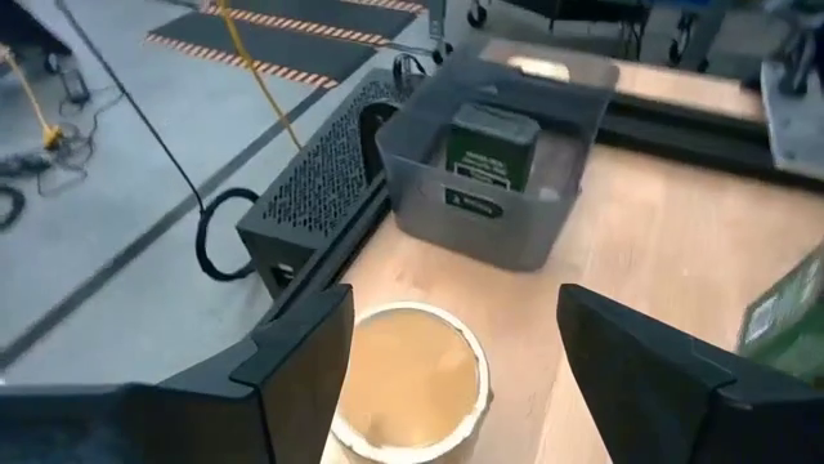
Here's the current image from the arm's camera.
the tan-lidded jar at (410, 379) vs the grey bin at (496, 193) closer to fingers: the tan-lidded jar
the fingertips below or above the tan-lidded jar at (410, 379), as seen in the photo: above
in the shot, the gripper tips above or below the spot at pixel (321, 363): above
